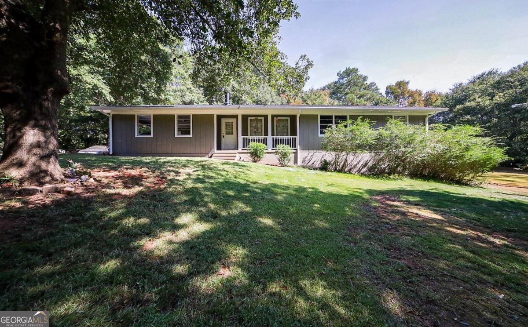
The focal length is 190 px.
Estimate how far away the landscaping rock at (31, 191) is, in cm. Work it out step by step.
Edge pixels: (18, 191), (41, 190)
Physical size ≈ 34.4 cm
Size in pixels = √((41 - 18)² + (191 - 190)²) = 23 px
Distance = focal length × physical size / size in pixels = 190 × 34.4 / 23 = 284.2 cm
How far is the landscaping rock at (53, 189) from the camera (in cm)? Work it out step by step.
Edge pixels: (41, 189), (64, 187)
Physical size ≈ 35.4 cm
Size in pixels = √((64 - 41)² + (189 - 187)²) = 23 px
Distance = focal length × physical size / size in pixels = 190 × 35.4 / 23 = 292.4 cm
